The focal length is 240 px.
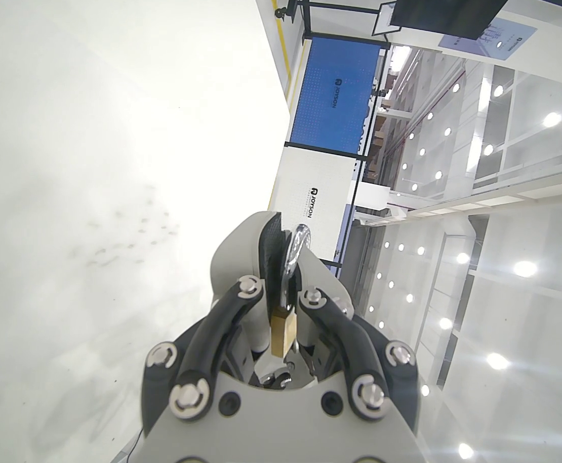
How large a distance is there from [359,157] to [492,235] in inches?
189.40

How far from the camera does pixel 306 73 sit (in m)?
3.242

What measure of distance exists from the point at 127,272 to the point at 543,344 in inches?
259.12

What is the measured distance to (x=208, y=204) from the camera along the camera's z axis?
0.330 m

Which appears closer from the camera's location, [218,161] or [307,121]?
[218,161]

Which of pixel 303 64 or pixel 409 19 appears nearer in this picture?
pixel 409 19

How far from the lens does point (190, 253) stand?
0.317 metres

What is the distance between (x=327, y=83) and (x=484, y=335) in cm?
637.9

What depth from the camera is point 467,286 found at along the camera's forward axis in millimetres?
5941

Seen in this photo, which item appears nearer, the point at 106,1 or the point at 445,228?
the point at 106,1

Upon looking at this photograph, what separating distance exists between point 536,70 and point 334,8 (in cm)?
236.3

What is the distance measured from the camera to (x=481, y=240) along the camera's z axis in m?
5.747

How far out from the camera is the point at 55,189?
13.6 cm

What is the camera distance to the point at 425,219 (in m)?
7.322

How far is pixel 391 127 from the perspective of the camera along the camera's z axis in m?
7.689

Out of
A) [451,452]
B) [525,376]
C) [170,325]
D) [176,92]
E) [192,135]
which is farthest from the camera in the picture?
[451,452]

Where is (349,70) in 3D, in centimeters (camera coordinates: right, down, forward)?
(89.0, -211.7, 310.9)

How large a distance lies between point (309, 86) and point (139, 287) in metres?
3.656

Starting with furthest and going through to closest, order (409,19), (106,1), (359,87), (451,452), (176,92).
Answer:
(451,452), (359,87), (409,19), (176,92), (106,1)

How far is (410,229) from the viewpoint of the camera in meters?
7.842

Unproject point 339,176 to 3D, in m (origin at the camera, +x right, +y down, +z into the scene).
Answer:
(0.772, -0.724, 3.181)

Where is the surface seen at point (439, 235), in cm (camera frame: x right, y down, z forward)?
(458.8, 10.8, 678.3)

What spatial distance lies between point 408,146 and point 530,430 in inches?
300.13
